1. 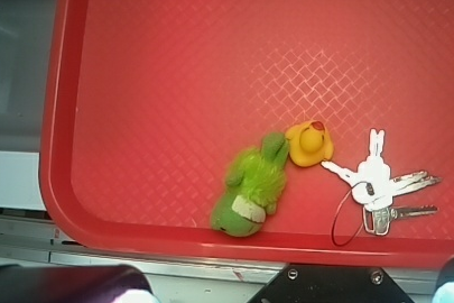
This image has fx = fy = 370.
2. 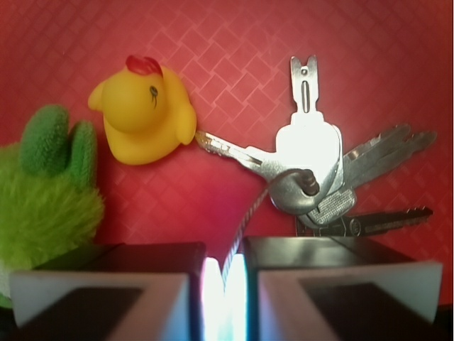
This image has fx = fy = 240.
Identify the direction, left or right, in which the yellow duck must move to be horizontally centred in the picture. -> Right.
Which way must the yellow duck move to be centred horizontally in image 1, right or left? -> Left.
